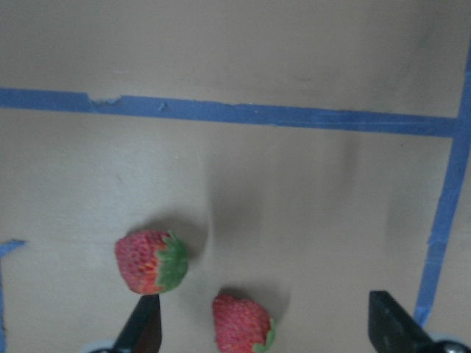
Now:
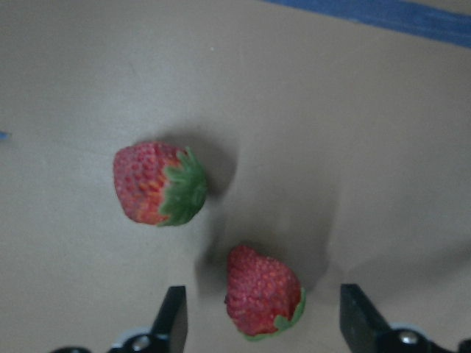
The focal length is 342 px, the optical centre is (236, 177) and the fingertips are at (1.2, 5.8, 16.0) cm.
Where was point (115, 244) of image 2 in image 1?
[121, 311]
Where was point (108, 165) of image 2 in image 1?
[109, 252]
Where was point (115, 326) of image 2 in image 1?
out of view
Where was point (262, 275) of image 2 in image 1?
[239, 315]
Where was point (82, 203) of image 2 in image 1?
[91, 284]
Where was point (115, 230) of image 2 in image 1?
[120, 300]
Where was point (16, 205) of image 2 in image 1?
[37, 294]
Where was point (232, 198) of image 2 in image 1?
[208, 259]
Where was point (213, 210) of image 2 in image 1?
[195, 270]
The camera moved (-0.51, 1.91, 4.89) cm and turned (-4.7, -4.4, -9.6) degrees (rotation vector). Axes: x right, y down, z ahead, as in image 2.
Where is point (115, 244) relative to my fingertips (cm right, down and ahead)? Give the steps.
Match in image 1: (121, 311)
Lens distortion: small
With the camera's turn undone = (121, 311) rotated by (4.7, 4.4, 9.6) degrees = (135, 259)
Parallax in x = 135 - 115 = 20 px
Pixels from centre = 135 - 236 = -101 px
Depth = (focal length * move right - pixels from centre * move ahead) / parallax = (342 * (-0.51) - (-101) * 4.89) / 20 = (-174.42 - (-493.89)) / 20 = 319.47 / 20 = 16.0 cm
Right of the camera = (x - centre x) * depth / focal length = (115 - 236) * 16.0 / 342 = -5.7 cm
Down from the camera = (y - centre y) * depth / focal length = (244 - 177) * 16.0 / 342 = 3.1 cm
Offset = (right, down, depth) - fingertips = (-5.7, 3.1, 16.0) - (1.2, 5.8, 16.0) = (-6.9, -2.7, 0.0) cm
Would the fingertips close on that exact spot? no
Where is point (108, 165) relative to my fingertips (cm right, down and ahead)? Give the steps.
Match in image 1: (109, 252)
Lens distortion: small
With the camera's turn undone = (109, 252) rotated by (4.7, 4.4, 9.6) degrees = (131, 203)
Parallax in y = 203 - 165 = 38 px
Pixels from centre = 203 - 177 = 26 px
Depth = (focal length * move down - pixels from centre * move ahead) / parallax = (342 * 1.91 - 26 * 4.89) / 38 = (653.22 - 127.14) / 38 = 526.08 / 38 = 13.8 cm
Right of the camera = (x - centre x) * depth / focal length = (108 - 236) * 13.8 / 342 = -5.2 cm
Down from the camera = (y - centre y) * depth / focal length = (165 - 177) * 13.8 / 342 = -0.5 cm
Offset = (right, down, depth) - fingertips = (-5.2, -0.5, 13.8) - (1.2, 5.8, 16.0) = (-6.4, -6.3, -2.2) cm
Would the fingertips close on that exact spot? no
